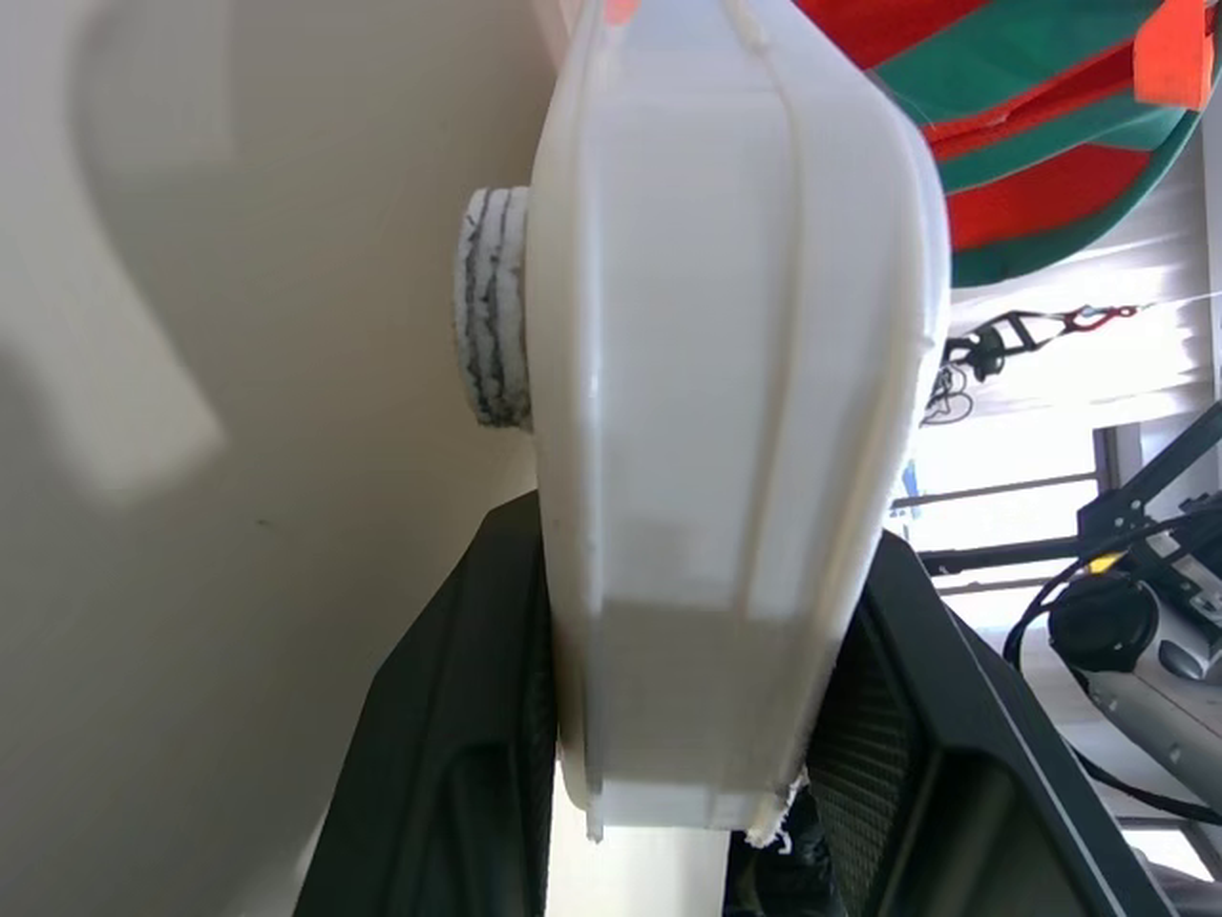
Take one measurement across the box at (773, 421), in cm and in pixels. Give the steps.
Real size ≈ 3.0 cm
Endpoints: (533, 421), (919, 421)
Size in pixels = 919 − 533 = 386 px
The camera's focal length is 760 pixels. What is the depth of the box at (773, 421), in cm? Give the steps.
Depth = focal length × real size ÷ size in pixels = 760 × 3.0 ÷ 386 = 5.9 cm
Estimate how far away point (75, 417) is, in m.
0.065
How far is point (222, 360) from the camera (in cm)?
7.8
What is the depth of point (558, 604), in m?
0.065
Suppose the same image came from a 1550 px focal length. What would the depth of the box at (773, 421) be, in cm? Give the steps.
Depth = focal length × real size ÷ size in pixels = 1550 × 3.0 ÷ 386 = 12.0 cm
